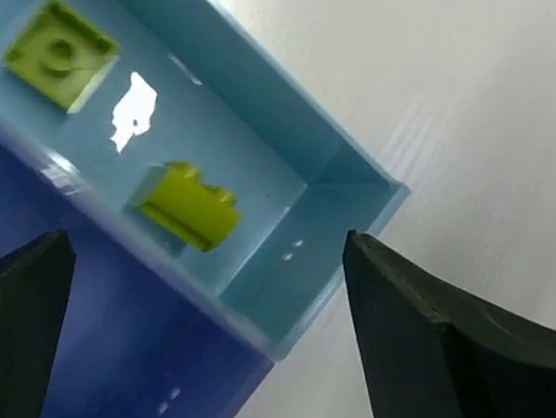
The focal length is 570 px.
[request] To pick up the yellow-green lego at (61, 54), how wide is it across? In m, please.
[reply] Approx. 0.033 m.
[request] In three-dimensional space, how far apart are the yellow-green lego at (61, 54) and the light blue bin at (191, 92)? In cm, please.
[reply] Approx. 5.8 cm.
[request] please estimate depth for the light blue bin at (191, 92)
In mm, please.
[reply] Approx. 249 mm.
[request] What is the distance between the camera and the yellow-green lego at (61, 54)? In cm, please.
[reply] Approx. 21.6 cm.
